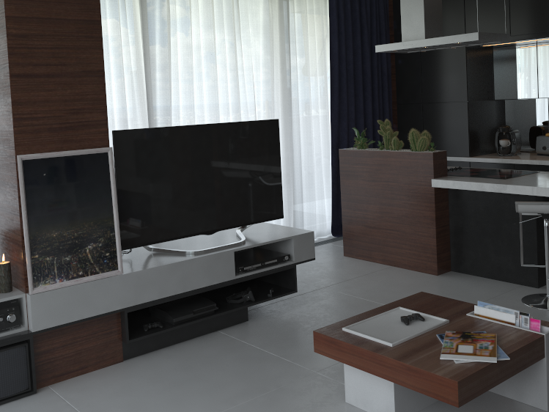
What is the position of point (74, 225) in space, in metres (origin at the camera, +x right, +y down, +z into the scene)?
(-1.05, 0.10, 3.48)

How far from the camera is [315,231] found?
21.6 feet

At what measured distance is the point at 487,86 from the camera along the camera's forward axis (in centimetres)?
655

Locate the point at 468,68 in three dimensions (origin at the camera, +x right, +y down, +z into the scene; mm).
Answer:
(1939, -1372, 6314)

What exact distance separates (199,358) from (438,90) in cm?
410

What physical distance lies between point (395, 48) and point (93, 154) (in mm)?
2894

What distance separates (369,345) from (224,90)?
11.3ft

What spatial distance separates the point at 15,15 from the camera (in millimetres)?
3198

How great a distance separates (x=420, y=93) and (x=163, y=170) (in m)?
3.73

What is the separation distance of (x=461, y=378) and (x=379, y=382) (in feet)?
1.69

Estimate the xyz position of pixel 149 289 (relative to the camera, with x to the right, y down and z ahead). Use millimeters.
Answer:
(-703, 464, 3770)

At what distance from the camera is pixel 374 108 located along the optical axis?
6934 mm

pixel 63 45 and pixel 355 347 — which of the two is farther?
pixel 63 45

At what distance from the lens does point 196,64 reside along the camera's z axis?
18.3 ft

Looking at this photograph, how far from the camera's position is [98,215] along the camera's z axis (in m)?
3.56

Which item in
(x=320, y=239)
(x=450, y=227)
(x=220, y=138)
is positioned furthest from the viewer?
(x=320, y=239)

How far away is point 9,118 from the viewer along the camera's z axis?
3295 millimetres

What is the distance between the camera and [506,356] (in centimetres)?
263

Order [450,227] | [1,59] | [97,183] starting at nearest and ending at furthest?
1. [1,59]
2. [97,183]
3. [450,227]

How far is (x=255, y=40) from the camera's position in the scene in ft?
19.5

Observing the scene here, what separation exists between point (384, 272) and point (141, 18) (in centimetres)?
288

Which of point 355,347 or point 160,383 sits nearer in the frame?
point 355,347
